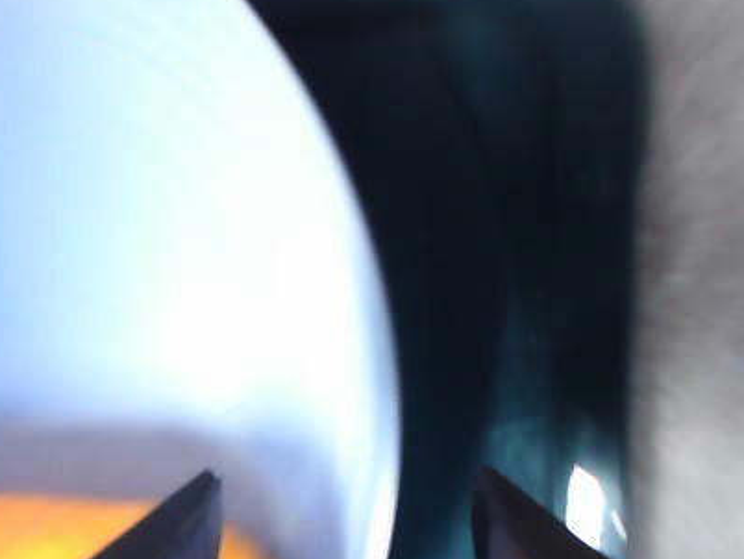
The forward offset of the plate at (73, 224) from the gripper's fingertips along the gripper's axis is 77 millimeters.
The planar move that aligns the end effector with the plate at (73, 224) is 62 millimeters to the left and 19 millimeters up.
